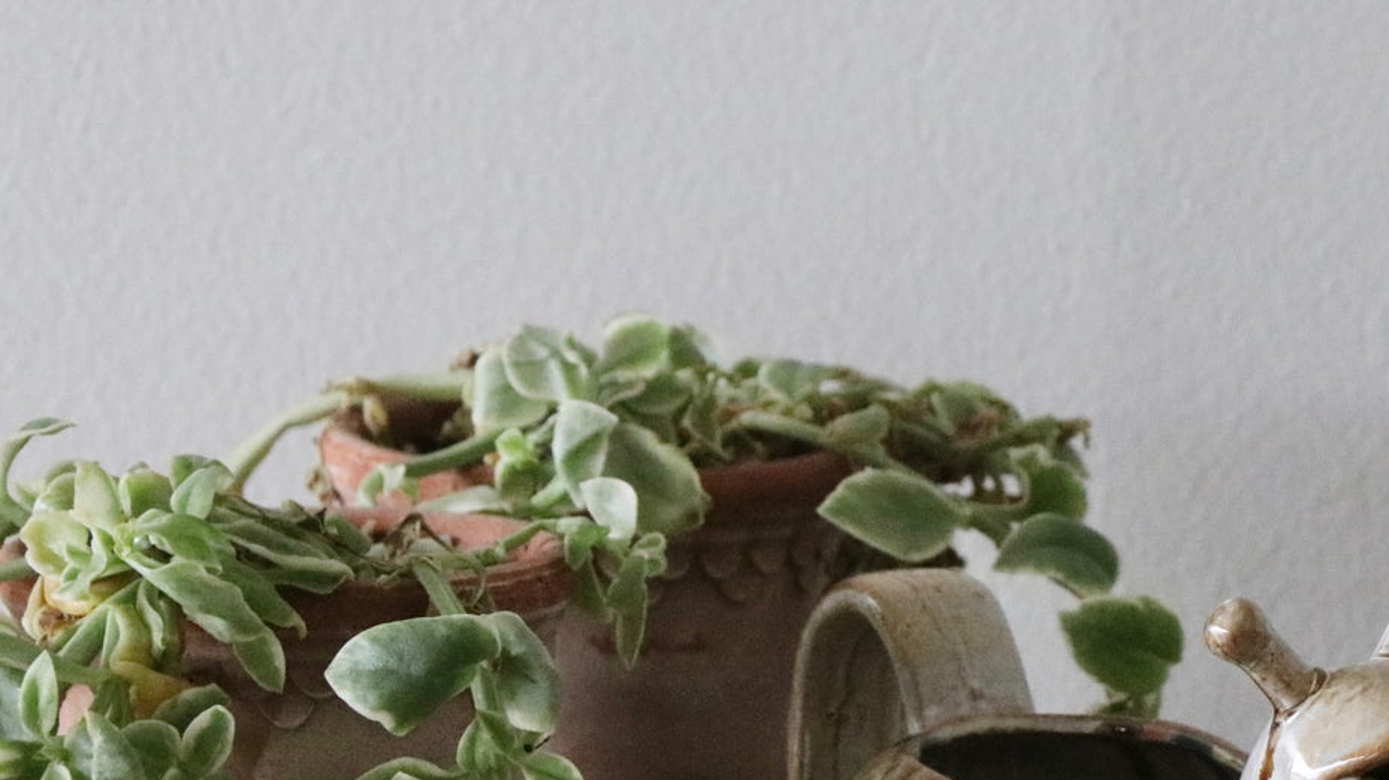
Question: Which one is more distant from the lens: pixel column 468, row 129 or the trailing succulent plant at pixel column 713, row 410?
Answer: Pixel column 468, row 129.

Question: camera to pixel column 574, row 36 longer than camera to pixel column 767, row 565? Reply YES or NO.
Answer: YES.

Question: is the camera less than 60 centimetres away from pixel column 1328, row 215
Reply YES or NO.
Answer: NO.

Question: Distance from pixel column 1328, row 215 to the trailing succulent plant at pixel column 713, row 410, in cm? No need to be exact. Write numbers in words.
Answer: Twenty-two centimetres.

